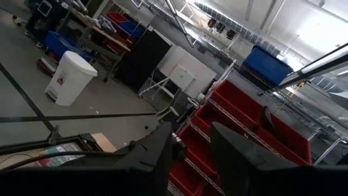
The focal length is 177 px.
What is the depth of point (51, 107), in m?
2.15
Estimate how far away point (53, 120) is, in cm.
198.4
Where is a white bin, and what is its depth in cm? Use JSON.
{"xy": [70, 77], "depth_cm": 219.4}
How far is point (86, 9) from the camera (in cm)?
355.6
